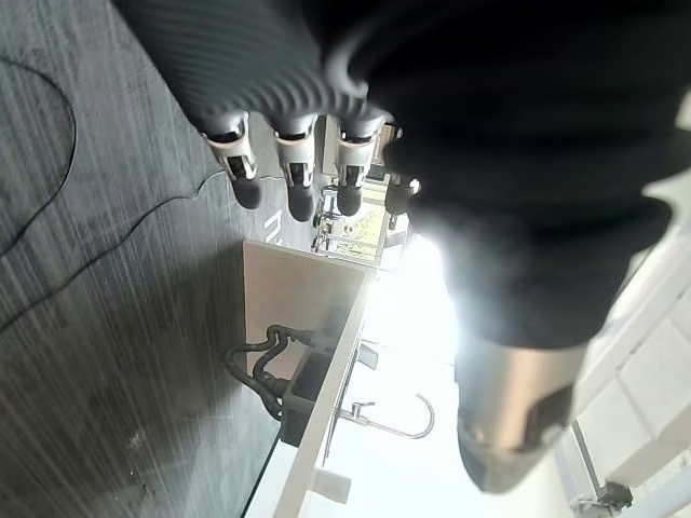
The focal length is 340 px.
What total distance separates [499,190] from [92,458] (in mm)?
1380

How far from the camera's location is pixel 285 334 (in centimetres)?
150.3

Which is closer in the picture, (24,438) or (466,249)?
(466,249)

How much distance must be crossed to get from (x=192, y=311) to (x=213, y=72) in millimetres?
1438

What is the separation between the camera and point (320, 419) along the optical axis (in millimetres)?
919

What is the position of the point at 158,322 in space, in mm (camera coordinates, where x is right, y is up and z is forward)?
(-673, -151, 1176)

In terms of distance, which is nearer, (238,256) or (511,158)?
(511,158)

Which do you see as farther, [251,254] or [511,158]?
[251,254]

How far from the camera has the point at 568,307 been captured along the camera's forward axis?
73mm

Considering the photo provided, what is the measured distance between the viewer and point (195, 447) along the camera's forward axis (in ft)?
5.602

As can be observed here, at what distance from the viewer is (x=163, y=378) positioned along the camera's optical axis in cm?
128.7

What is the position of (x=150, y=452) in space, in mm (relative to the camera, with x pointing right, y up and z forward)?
(-789, -681, 1326)

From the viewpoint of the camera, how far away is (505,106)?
0.191 feet

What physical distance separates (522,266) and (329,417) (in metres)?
0.940

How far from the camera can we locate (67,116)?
711 millimetres

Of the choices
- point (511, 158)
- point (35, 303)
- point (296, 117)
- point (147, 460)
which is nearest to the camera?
point (511, 158)

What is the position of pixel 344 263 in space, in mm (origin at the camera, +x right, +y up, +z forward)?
(-36, 71, 1607)

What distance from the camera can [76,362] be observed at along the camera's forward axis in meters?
0.887

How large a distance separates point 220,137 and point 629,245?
0.114 metres

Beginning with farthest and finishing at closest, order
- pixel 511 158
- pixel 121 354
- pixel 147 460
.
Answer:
pixel 147 460
pixel 121 354
pixel 511 158

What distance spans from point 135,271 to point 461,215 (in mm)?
1155

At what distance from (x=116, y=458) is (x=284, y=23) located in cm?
146.9

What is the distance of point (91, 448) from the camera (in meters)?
1.014
